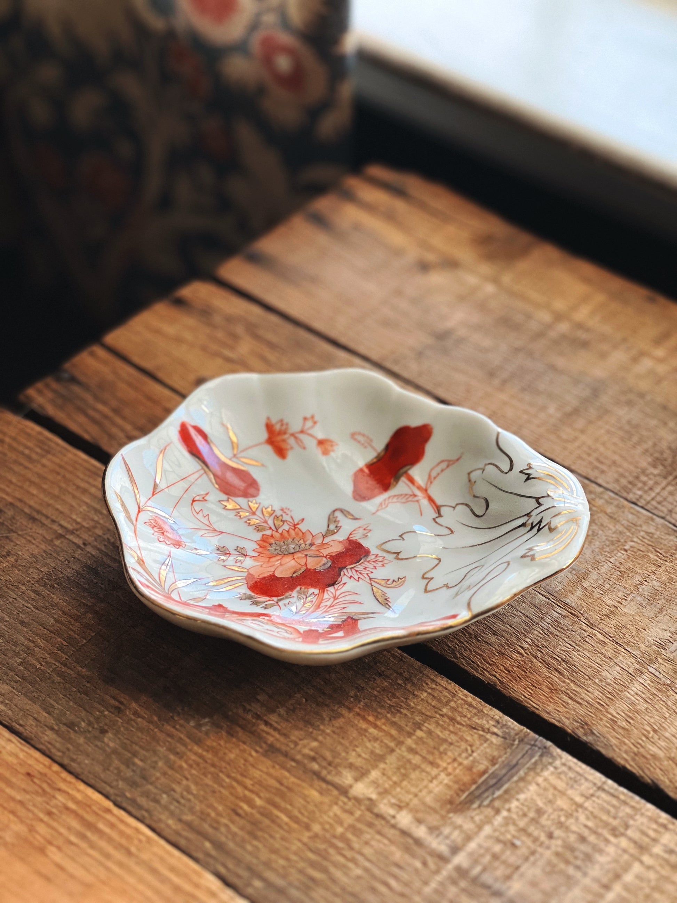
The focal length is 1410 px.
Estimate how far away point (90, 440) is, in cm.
45.4
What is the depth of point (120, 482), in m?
0.399
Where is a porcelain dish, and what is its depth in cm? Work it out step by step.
Pixel: (335, 514)
Edge pixels: (108, 503), (588, 521)
Apparent size = √((588 − 108)² + (521 − 503)²) = 480 px
Real size ≈ 14.0 cm
Distance from the camera = focal length × real size ÷ apparent size = 1410 × 14.0 ÷ 480 = 41.1 cm
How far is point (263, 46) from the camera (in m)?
0.616
